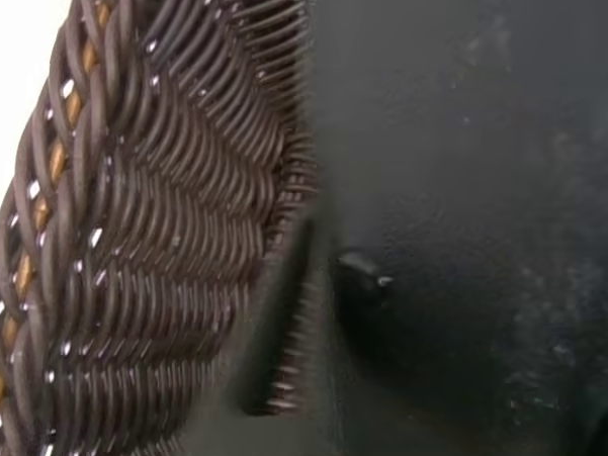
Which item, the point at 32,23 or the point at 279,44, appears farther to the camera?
the point at 32,23

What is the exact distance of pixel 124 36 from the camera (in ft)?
0.476

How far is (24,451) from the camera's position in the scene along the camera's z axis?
0.435 ft

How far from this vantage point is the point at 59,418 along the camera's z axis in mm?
141

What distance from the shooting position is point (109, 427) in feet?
0.515

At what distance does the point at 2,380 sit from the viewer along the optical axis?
0.436ft

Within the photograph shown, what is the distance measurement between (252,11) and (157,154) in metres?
0.052

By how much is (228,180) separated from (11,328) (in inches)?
3.24

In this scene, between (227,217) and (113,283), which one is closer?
(113,283)

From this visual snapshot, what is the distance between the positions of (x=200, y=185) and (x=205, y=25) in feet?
0.141

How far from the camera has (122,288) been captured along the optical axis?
157 mm

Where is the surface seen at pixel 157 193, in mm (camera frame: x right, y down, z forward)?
(-36, -8, 167)

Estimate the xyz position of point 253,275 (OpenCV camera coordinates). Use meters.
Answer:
(-0.016, 0.016, 0.221)

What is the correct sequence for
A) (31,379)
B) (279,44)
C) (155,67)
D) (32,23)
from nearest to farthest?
(31,379) < (155,67) < (279,44) < (32,23)

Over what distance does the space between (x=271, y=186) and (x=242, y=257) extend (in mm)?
28

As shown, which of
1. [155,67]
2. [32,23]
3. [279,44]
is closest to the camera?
[155,67]

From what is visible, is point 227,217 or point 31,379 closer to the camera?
point 31,379

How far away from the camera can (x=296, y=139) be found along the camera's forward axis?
23.7 centimetres

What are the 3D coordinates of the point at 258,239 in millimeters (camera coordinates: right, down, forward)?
(-14, 4, 222)

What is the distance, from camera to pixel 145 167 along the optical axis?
6.33 inches

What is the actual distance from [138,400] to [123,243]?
0.041 metres

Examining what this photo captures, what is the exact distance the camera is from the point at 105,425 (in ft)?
0.511

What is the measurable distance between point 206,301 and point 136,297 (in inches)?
1.41
